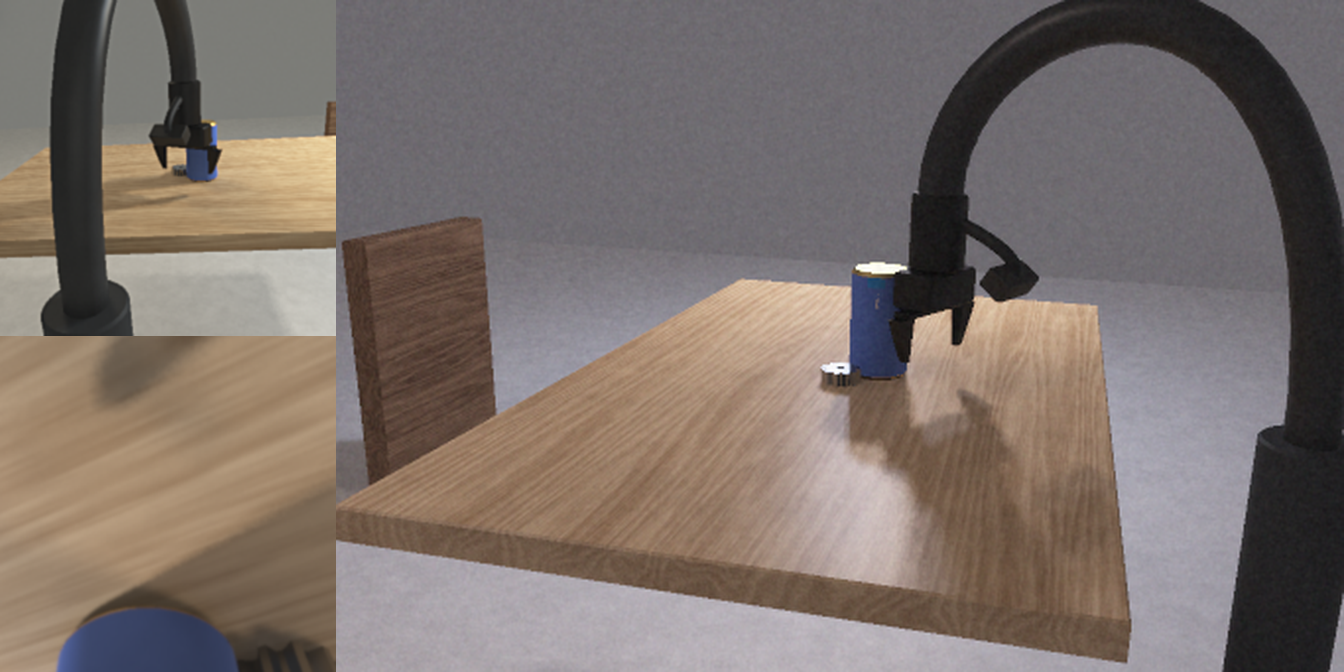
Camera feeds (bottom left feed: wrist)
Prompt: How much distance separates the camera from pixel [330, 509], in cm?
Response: 15 cm.

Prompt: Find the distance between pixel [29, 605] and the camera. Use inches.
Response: 6 in.

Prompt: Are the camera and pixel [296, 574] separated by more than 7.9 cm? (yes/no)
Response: Yes.

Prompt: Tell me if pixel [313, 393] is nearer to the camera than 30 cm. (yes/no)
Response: Yes.

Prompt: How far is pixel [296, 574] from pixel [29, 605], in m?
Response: 0.09 m.

